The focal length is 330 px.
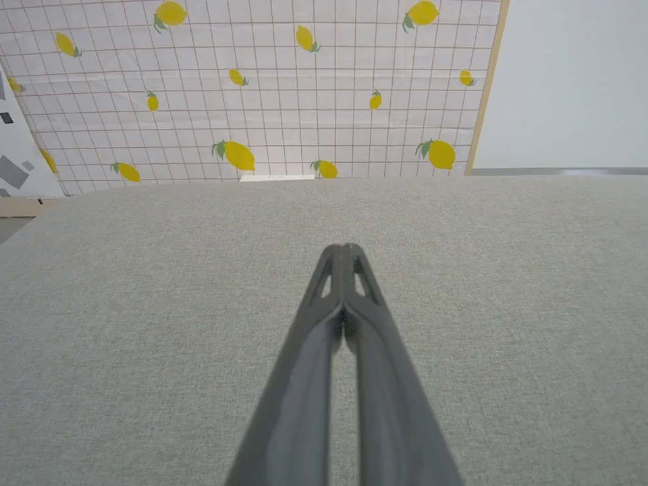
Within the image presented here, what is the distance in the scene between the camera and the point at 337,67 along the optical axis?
32.27 inches

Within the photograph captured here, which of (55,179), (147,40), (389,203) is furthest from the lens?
(55,179)

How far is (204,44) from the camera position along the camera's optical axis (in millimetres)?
790

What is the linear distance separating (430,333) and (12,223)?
4.668 ft

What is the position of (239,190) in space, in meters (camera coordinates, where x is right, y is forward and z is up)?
(-0.116, 0.454, 0.074)

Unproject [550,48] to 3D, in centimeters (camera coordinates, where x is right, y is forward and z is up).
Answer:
(68.6, 93.6, 58.9)

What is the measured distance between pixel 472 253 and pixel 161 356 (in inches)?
10.86

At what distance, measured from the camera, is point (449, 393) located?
0.685ft

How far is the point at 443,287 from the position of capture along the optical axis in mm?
275

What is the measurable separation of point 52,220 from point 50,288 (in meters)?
0.17

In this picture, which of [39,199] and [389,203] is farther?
[39,199]

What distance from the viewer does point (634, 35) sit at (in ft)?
2.97

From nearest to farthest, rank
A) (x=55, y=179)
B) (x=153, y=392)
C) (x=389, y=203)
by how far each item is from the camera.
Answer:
(x=153, y=392) → (x=389, y=203) → (x=55, y=179)

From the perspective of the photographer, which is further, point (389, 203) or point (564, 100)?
point (564, 100)

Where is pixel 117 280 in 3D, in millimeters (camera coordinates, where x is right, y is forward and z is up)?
(-188, 303, -34)

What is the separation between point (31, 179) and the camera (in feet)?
3.34

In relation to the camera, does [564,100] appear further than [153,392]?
Yes

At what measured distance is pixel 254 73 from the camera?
829 millimetres

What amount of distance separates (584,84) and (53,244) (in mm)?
1400

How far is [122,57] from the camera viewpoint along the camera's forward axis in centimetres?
80.6

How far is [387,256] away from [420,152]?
0.74 meters

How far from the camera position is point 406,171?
99.1 centimetres

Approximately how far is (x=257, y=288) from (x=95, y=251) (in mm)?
194
